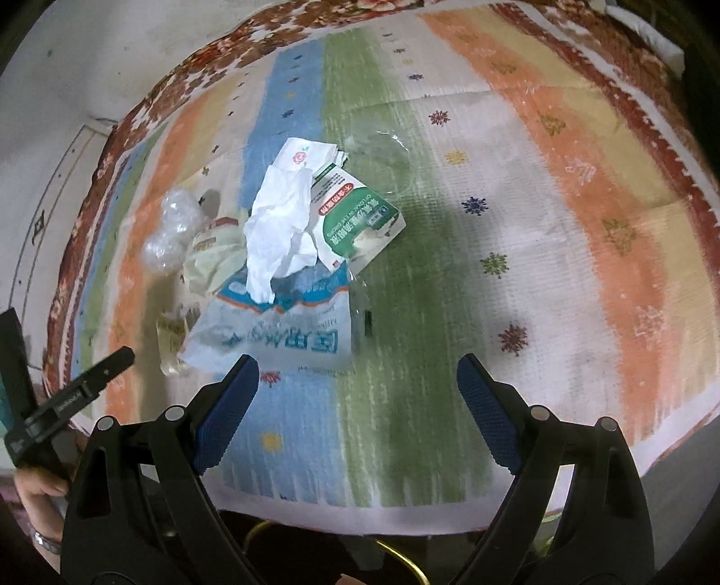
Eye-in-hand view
Q: In three-dimensional space, how far apart are the spot at (347,440) and the spot at (393,316) in cm? Reply in plain English.
A: Around 10.0 centimetres, point to point.
Q: In this image, which is closer: the spot at (393,316) or the spot at (466,453)? Reply in plain English.
A: The closer one is the spot at (466,453).
Q: How far from the camera would you say the spot at (264,421) is in cm? Reply in plain English.
A: Somewhere near 20.2 centimetres.
